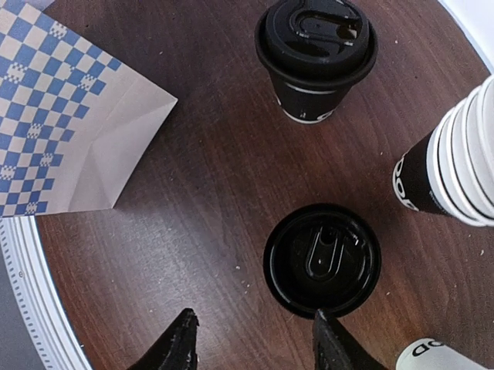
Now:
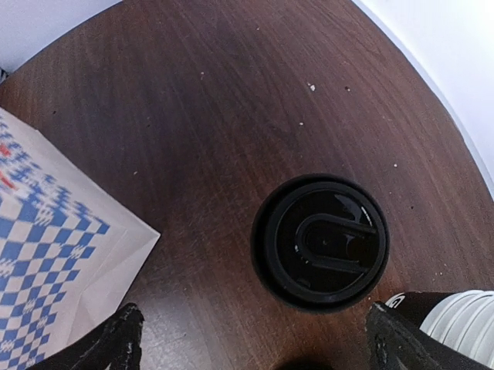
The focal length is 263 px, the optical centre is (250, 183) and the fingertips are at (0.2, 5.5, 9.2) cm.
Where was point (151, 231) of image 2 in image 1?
[168, 95]
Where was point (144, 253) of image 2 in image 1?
[159, 119]
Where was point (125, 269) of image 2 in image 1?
[138, 130]
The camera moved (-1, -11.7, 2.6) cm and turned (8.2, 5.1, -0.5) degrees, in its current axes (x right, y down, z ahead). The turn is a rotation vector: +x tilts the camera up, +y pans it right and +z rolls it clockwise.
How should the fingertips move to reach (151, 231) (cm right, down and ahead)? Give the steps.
In image 1: (168, 95)
Lens distortion: too large to triangulate
Estimated depth ~ 25.6 cm
Right of the camera ~ -10.3 cm
Down from the camera ~ 5.0 cm
From the fingertips = (right, down, depth) - fingertips = (-10.3, 5.0, 25.6) - (0.2, 5.5, 9.2) = (-10.5, -0.5, 16.4) cm
Would the fingertips close on that exact spot? no
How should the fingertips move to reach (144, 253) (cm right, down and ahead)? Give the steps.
In image 1: (159, 119)
Lens distortion: too large to triangulate
Estimated depth ~ 25.1 cm
Right of the camera ~ -11.0 cm
Down from the camera ~ 7.4 cm
From the fingertips = (right, down, depth) - fingertips = (-11.0, 7.4, 25.1) - (0.2, 5.5, 9.2) = (-11.2, 1.9, 15.9) cm
Would the fingertips close on that exact spot? no
